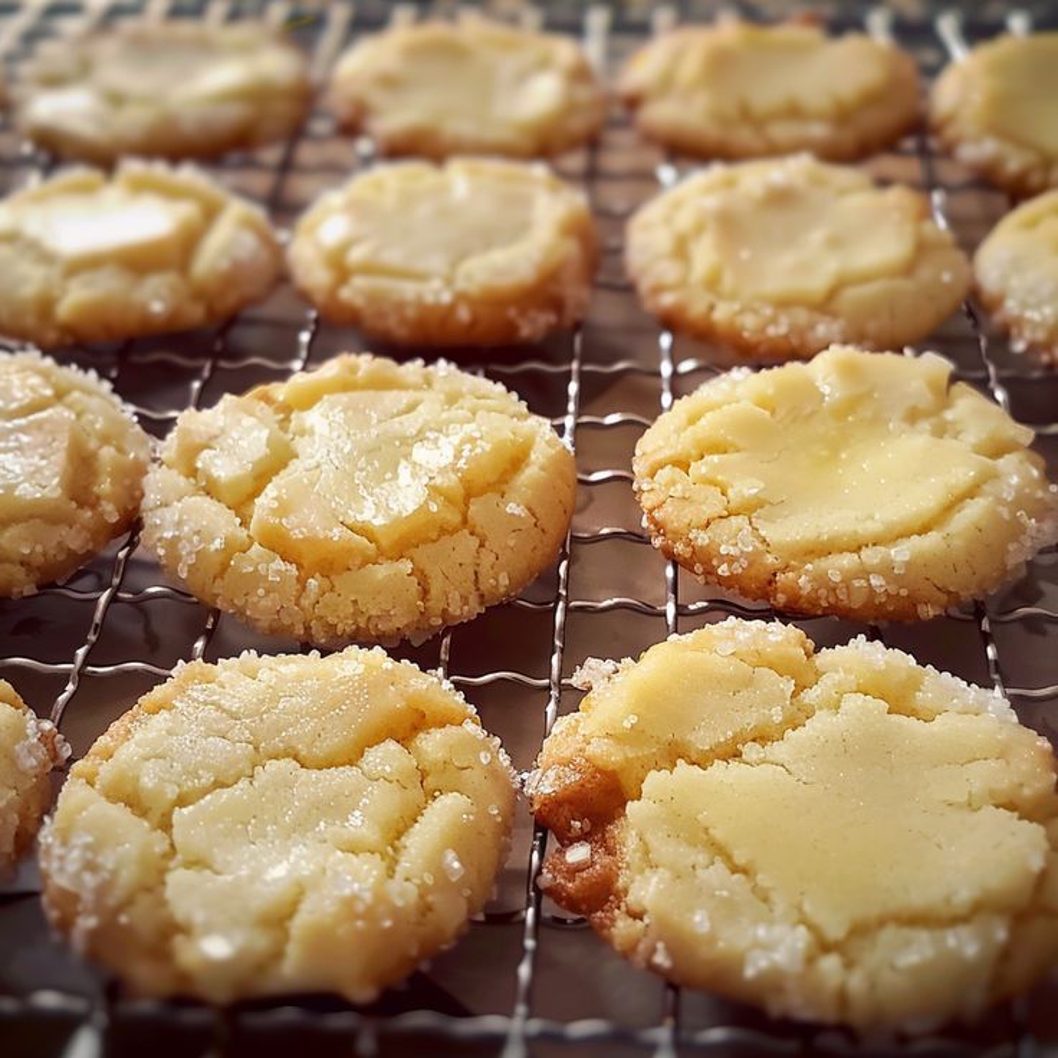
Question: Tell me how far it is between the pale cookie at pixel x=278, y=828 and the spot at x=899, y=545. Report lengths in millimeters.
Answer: 113 millimeters

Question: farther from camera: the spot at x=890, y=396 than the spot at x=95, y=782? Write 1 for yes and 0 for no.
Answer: 1

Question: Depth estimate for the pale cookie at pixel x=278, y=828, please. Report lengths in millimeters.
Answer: 305 millimeters

